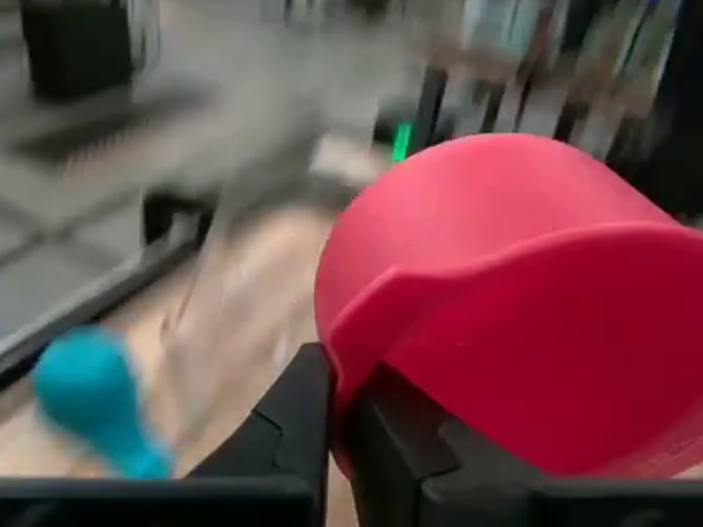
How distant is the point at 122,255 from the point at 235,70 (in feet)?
8.580

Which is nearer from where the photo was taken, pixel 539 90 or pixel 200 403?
pixel 200 403

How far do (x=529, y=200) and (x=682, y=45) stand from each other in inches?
19.23

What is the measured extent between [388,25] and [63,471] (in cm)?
586.9

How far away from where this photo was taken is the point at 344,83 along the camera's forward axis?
4.223 metres

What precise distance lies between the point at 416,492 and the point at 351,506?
1.032 feet

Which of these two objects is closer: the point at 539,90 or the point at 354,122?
the point at 539,90

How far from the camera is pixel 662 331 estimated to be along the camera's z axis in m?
0.119

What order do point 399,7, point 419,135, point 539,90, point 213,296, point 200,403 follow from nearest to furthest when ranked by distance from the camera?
point 200,403 < point 213,296 < point 539,90 < point 419,135 < point 399,7

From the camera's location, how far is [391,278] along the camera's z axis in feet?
0.287

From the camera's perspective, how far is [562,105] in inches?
58.76

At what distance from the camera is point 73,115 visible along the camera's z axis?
3.037 m

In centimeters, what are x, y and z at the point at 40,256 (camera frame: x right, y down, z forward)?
(-116.1, -2.6, 188.9)

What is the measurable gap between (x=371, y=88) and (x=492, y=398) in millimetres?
4319

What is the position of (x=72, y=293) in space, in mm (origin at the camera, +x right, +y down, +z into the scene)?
(-962, 102, 1753)

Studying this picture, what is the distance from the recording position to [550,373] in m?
0.124

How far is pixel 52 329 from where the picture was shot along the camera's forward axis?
0.401m

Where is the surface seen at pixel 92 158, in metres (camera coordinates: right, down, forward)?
(-1.320, -0.535, 2.617)

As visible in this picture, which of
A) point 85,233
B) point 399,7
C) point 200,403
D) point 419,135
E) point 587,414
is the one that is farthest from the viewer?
point 399,7

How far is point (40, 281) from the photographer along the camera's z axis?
1.773 meters

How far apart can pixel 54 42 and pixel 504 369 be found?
3441 millimetres

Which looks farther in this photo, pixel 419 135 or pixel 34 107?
pixel 34 107

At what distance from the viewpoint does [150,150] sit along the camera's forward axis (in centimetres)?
279.1
